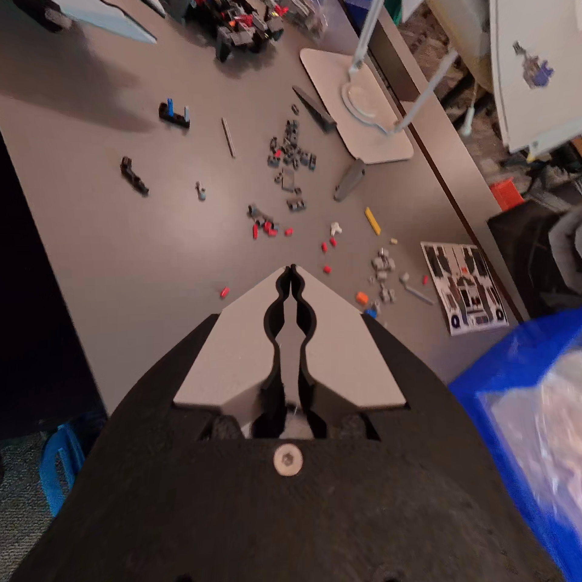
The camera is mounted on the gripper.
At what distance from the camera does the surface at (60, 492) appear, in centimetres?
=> I'd say 46.9 centimetres.
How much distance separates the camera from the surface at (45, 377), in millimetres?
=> Depth: 308 millimetres.
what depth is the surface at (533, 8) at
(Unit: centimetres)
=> It's about 23.3 centimetres away.
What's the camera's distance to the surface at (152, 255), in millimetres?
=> 226 millimetres.
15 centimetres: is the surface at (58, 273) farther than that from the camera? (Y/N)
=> Y
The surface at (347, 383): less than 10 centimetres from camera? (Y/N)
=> Y
